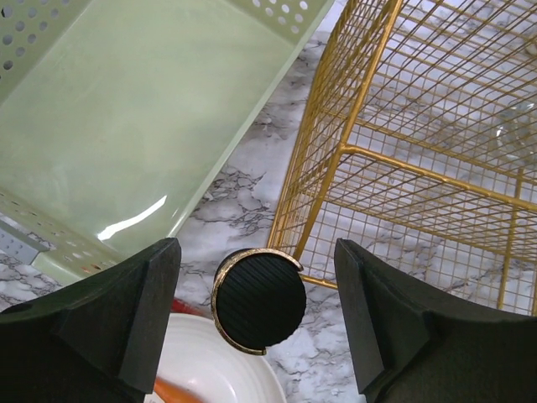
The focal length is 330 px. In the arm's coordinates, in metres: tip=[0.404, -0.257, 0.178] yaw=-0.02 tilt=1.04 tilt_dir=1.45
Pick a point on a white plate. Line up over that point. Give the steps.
White plate: pixel (200, 363)
Spot straight below the gripper: (256, 247)
Offset right in the picture ≈ -0.028 m
Offset up in the picture ≈ -0.097 m
Picture right, in the arm's axes = (cos(yaw), sin(yaw)) = (cos(-0.02), sin(-0.02)) = (1.000, -0.020)
Picture up, in the arm's axes = (-sin(yaw), cos(yaw)) = (0.020, 1.000)
Move = offset right · picture right + offset up · picture up = -0.028 · (1.000, -0.020) + (-0.097) · (0.020, 1.000) = (-0.030, -0.096) m
New position = tip + move = (0.404, -0.257) + (-0.030, -0.096) = (0.374, -0.353) m
Length of the move = √((-0.030)² + (-0.096)²) = 0.101 m
Lined up before the move (within 0.02 m)? 0.101 ≥ 0.02, so no
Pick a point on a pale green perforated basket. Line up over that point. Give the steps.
Pale green perforated basket: pixel (129, 96)
Spot straight below the gripper: (256, 247)
Offset right in the picture ≈ -0.100 m
Offset up in the picture ≈ 0.143 m
Picture right, in the arm's axes = (cos(yaw), sin(yaw)) = (cos(-0.02), sin(-0.02)) = (1.000, -0.020)
Picture up, in the arm's axes = (-sin(yaw), cos(yaw)) = (0.020, 1.000)
Move = offset right · picture right + offset up · picture up = -0.100 · (1.000, -0.020) + 0.143 · (0.020, 1.000) = (-0.097, 0.145) m
New position = tip + move = (0.404, -0.257) + (-0.097, 0.145) = (0.307, -0.112) m
Length of the move = √((-0.097)² + 0.145²) = 0.174 m
Lined up before the move (within 0.02 m)? 0.174 ≥ 0.02, so no
